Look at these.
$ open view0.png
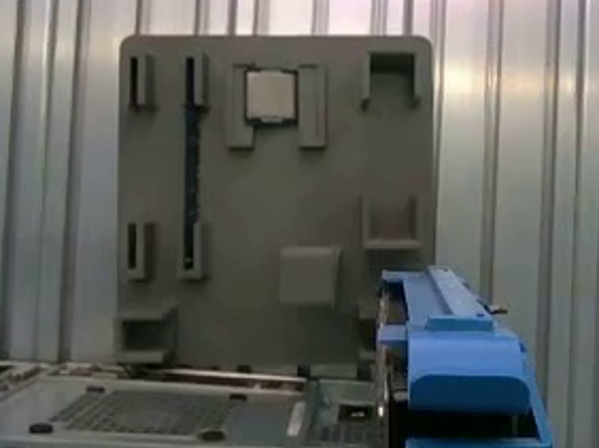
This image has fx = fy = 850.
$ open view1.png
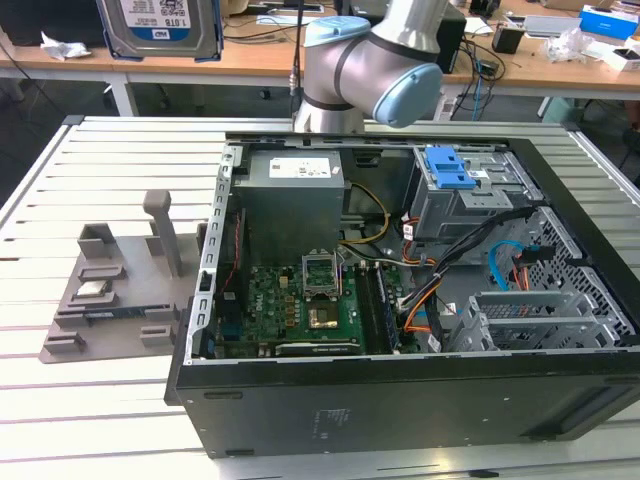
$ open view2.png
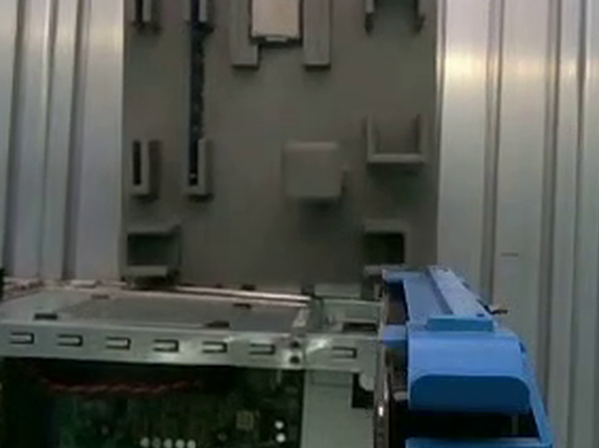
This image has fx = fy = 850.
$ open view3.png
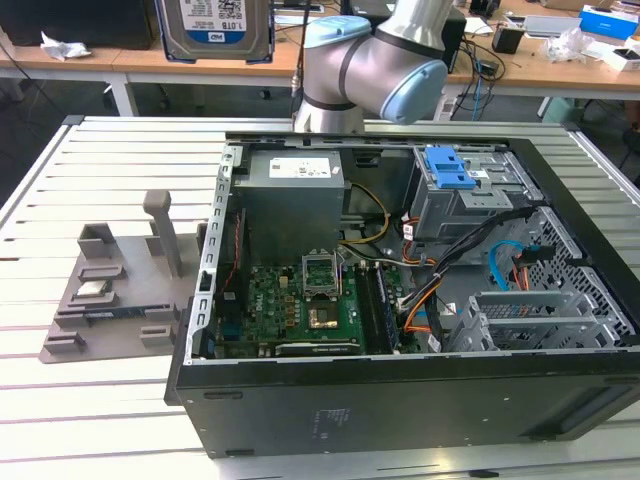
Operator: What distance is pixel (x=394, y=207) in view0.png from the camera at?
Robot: 0.550 m
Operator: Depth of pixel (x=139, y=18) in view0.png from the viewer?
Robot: 0.578 m
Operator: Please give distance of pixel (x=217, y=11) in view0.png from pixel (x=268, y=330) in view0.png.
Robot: 0.217 m
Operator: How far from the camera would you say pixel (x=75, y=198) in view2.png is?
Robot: 0.581 m
